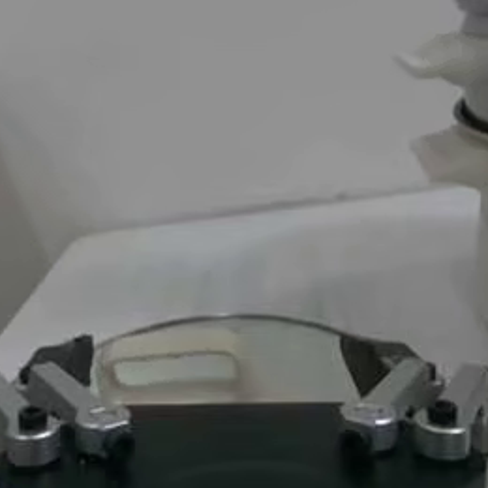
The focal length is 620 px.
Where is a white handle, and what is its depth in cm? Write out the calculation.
Position in the image: (457, 160)
Edges: (456, 183), (465, 137)
Apparent span = sqrt((465 - 456)**2 + (183 - 137)**2) = 47 px
True span ~ 2.8 cm
Distance = focal length * true span / apparent span = 620 * 2.8 / 47 = 36.9 cm
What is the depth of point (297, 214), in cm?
69.6
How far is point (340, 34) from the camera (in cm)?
66.2
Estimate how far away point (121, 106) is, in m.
0.72
